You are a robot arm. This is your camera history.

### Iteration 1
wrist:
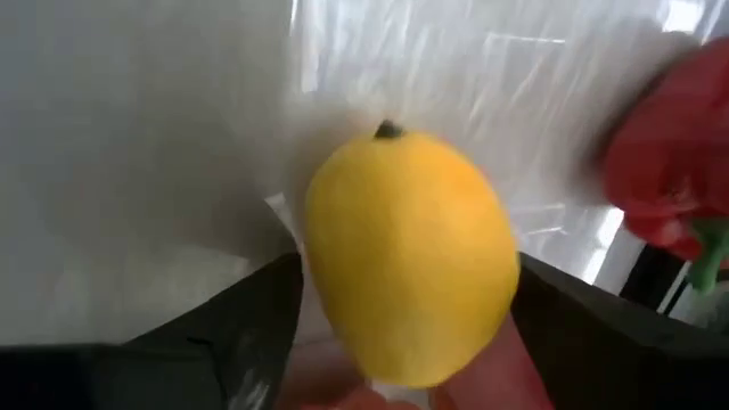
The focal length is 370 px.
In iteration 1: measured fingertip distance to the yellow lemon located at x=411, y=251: 1.5 in

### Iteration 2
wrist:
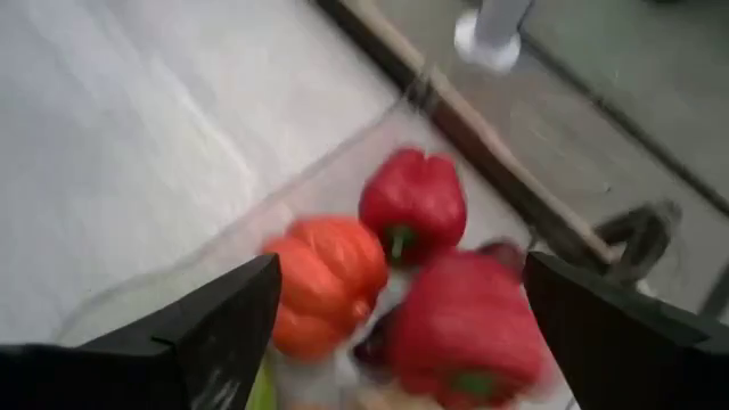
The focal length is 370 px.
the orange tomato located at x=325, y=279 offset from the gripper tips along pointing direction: 2.6 in
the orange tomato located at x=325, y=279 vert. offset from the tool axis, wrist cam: down: 1.7 in
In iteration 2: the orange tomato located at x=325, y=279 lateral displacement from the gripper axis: left: 1.3 in
